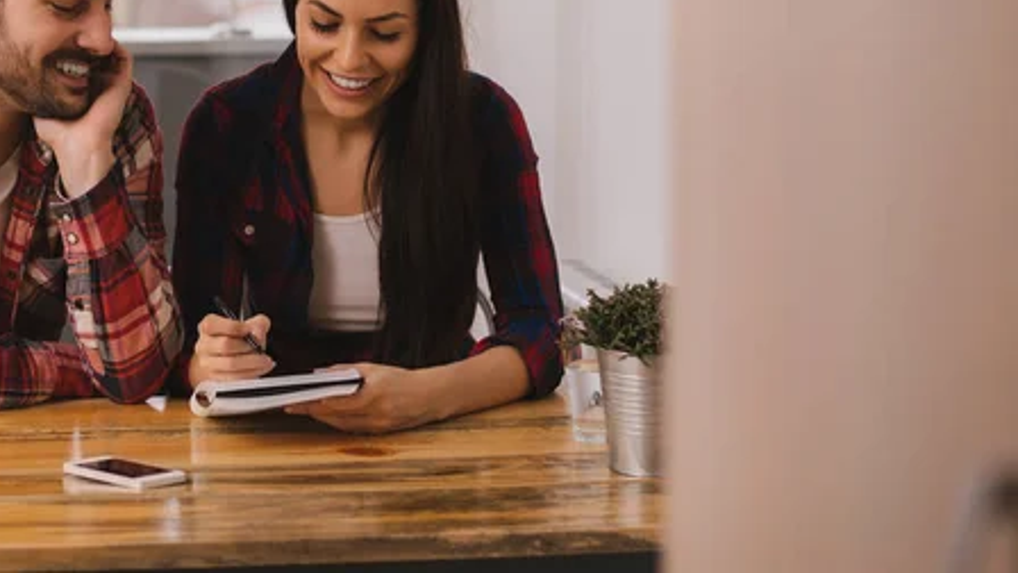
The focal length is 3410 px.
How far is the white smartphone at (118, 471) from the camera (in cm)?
236.9
